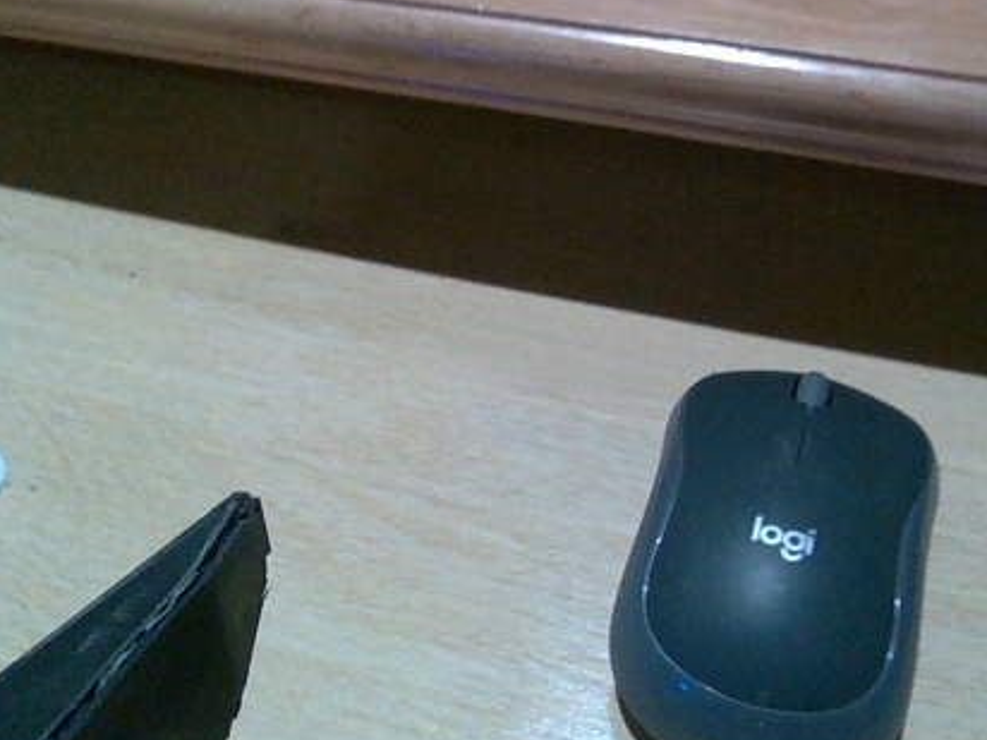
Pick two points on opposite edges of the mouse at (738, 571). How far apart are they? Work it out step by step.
Physical size ≈ 5.5 cm
Edges: (631, 552), (921, 604)
Apparent size = √((921 - 631)² + (604 - 552)²) = 295 px
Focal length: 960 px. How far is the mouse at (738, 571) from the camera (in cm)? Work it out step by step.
Distance from the camera = focal length × physical size / apparent size = 960 × 5.5 / 295 = 17.9 cm
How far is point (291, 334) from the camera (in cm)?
26.6
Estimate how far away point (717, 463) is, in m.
0.20
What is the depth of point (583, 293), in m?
0.27
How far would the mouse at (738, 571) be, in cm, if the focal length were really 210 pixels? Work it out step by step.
Distance from the camera = focal length × physical size / apparent size = 210 × 5.5 / 295 = 3.9 cm
